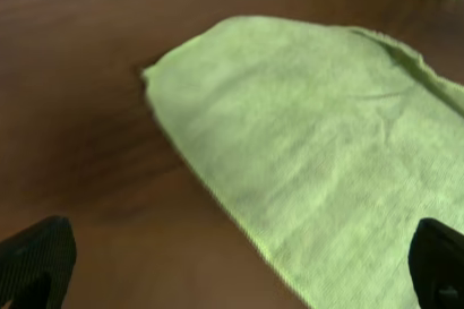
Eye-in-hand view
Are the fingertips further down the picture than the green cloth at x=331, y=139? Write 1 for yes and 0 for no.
1
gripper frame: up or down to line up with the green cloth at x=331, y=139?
down
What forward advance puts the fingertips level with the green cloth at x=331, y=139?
about 206 millimeters
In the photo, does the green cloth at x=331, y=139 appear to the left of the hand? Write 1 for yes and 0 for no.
0
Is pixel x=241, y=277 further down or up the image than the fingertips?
down
